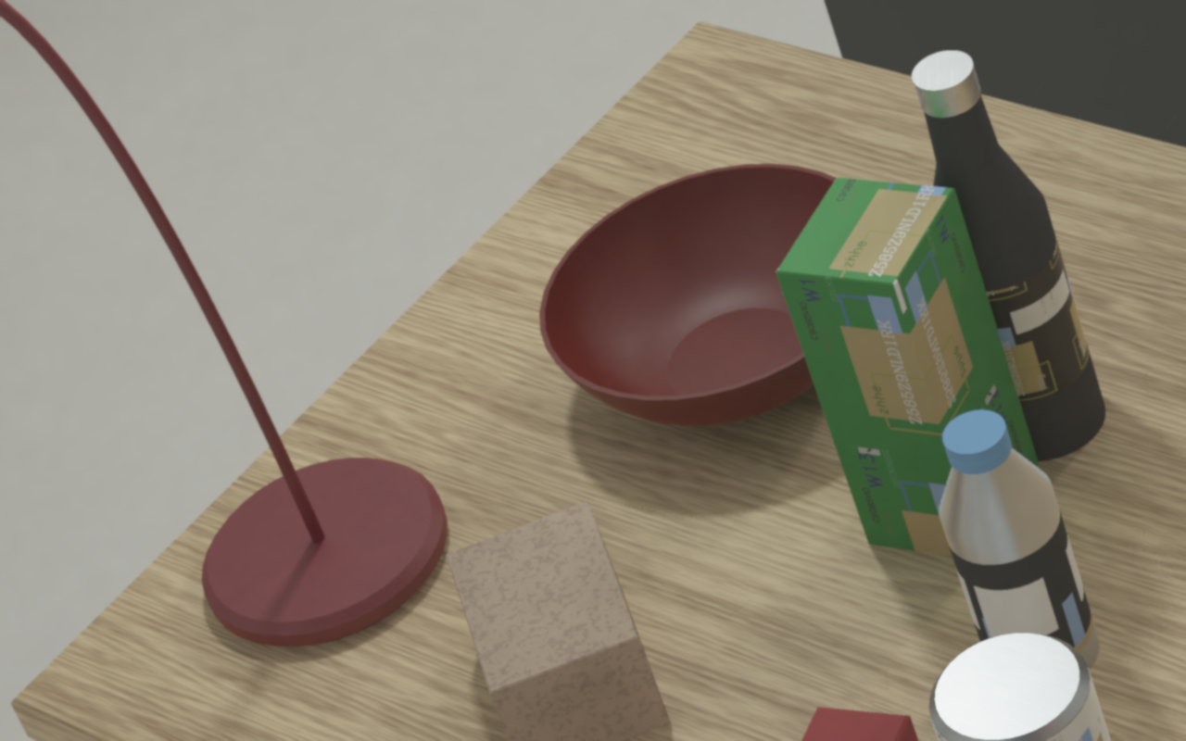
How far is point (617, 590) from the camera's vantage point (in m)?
2.32

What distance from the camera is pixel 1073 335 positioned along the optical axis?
2362mm

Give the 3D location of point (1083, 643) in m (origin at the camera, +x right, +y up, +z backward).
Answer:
(0.235, -0.131, -2.263)

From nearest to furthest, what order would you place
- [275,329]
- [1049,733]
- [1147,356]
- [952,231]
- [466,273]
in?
[1049,733] < [952,231] < [1147,356] < [466,273] < [275,329]

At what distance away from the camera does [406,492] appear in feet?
8.18

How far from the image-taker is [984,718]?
6.922 ft

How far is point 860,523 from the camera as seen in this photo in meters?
2.40

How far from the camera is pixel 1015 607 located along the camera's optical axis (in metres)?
2.23

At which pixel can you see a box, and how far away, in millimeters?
[557,633], 2309 millimeters

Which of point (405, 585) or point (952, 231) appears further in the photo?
point (405, 585)

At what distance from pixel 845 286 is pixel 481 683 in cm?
29.8

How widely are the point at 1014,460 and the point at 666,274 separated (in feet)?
1.32

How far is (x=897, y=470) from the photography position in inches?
91.86

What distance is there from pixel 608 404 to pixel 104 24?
6.023 ft

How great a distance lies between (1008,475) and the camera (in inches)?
86.69

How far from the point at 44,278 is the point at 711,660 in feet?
5.54

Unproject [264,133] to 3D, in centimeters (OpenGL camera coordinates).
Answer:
(-27.9, 20.1, -401.4)

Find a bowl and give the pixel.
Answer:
(687, 297)

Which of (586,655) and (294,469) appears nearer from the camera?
(586,655)
